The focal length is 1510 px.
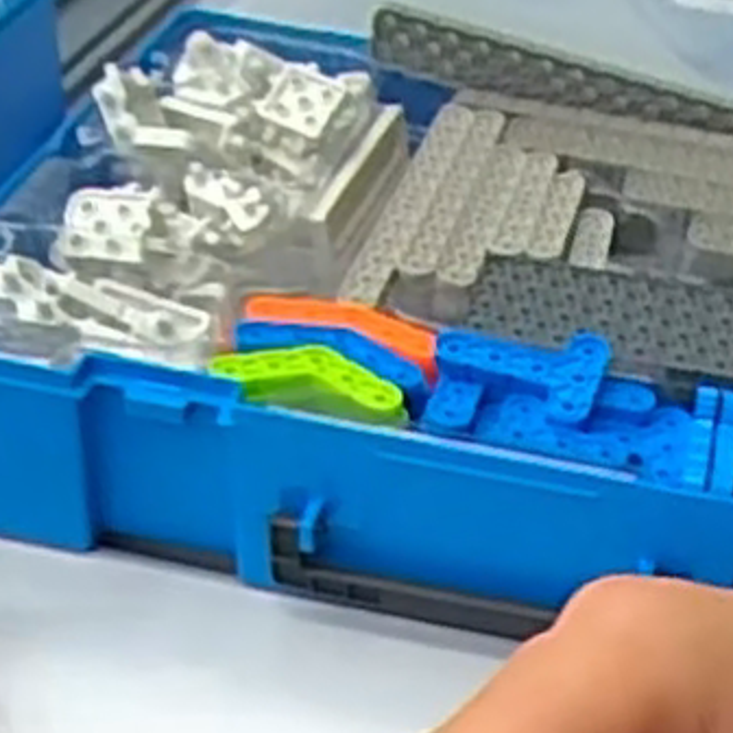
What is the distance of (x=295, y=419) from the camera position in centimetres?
42.7

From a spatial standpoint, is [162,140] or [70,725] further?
[162,140]

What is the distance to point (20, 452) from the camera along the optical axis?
459mm

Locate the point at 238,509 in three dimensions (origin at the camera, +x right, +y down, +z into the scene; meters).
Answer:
(-0.038, 0.043, 0.456)

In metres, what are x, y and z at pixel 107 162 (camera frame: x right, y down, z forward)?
(-0.089, -0.071, 0.557)

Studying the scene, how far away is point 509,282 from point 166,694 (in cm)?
17.1

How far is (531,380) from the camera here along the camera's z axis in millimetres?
442

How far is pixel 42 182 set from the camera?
1.791ft

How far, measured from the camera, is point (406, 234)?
0.519m

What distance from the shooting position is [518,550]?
423 mm

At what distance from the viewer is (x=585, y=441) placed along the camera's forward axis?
0.428m

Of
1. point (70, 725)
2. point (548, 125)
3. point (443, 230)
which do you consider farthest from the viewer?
point (548, 125)

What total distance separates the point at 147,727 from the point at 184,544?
0.070 m

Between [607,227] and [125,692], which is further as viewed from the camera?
[607,227]

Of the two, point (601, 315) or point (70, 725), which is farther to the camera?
point (601, 315)

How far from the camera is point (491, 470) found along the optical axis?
41.5 cm

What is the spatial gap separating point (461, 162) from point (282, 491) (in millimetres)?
173

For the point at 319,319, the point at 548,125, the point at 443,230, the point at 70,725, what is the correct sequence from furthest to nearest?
the point at 548,125 > the point at 443,230 > the point at 319,319 > the point at 70,725

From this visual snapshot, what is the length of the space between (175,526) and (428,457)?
0.312ft

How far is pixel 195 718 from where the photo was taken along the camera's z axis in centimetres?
42.5

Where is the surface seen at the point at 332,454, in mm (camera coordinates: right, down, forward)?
(-9, 25, 430)

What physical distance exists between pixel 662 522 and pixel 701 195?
0.606 feet

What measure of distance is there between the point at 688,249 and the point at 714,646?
0.340m
